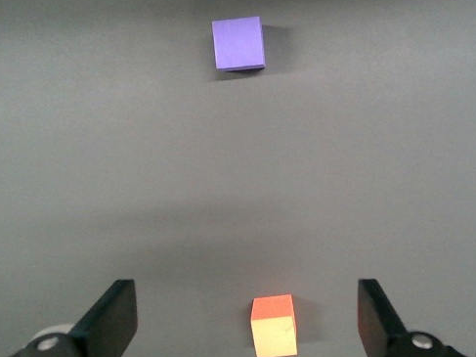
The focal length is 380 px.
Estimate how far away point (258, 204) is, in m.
0.578
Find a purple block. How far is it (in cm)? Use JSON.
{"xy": [238, 44], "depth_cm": 48.9}
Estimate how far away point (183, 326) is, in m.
0.617
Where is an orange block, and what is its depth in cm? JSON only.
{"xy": [274, 326], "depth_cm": 54.3}
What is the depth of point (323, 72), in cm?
54.2
